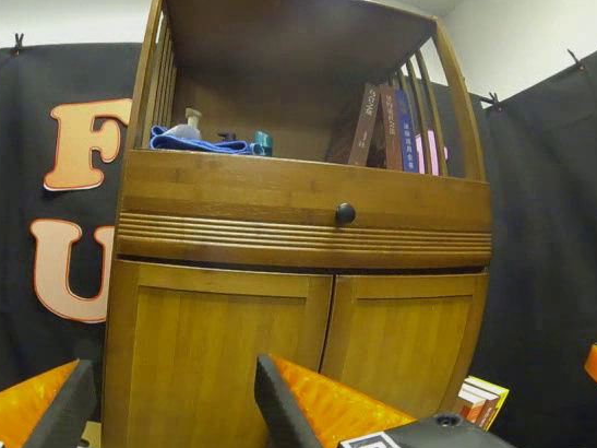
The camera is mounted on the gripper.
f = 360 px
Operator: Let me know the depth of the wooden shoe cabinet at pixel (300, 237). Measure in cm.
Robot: Roughly 45.6 centimeters from the viewpoint.
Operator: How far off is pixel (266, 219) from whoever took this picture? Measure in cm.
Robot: The camera is 44.8 centimeters from pixel (266, 219).
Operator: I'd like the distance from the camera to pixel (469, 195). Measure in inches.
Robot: About 21.7 inches from the camera.
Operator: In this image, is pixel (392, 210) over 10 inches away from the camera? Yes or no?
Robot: Yes.
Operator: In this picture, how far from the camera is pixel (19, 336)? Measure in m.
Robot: It's roughly 0.760 meters from the lens.
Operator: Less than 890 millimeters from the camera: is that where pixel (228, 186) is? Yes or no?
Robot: Yes.
